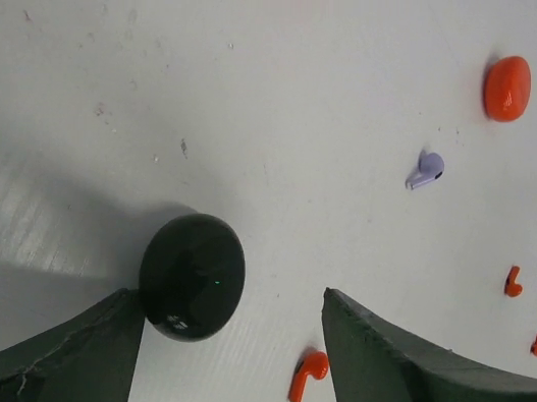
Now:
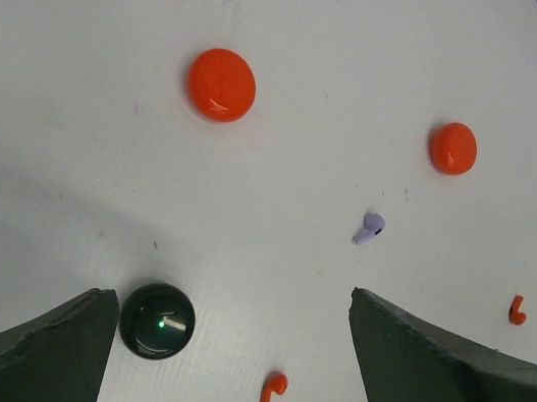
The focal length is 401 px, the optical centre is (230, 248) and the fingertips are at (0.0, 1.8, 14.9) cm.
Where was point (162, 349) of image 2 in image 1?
[200, 325]
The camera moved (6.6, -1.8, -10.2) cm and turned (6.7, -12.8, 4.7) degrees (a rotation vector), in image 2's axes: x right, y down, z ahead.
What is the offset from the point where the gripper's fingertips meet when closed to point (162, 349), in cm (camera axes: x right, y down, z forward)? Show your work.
In image 1: (200, 325)
Lens distortion: small
With the camera's turn undone = (200, 325) rotated by (-6.7, 12.8, -4.7) degrees = (299, 375)
Disparity in x = 299 − 162 = 137 px
Pixels from centre = 299 − 230 = 69 px
Depth = (focal length × move right − pixels from centre × move ahead) / disparity = (401 × 6.6 − 69 × (-10.2)) / 137 = (2646.6 − (-703.8)) / 137 = 3350.4 / 137 = 24.5 cm
Right of the camera = (x − centre x) × depth / focal length = (162 − 230) × 24.5 / 401 = -4.2 cm
Down from the camera = (y − centre y) × depth / focal length = (349 − 248) × 24.5 / 401 = 6.2 cm
Offset = (right, down, depth) − fingertips = (-4.2, 6.2, 24.5) − (0.0, 1.8, 14.9) = (-4.2, 4.4, 9.6) cm
Between the fingers? no
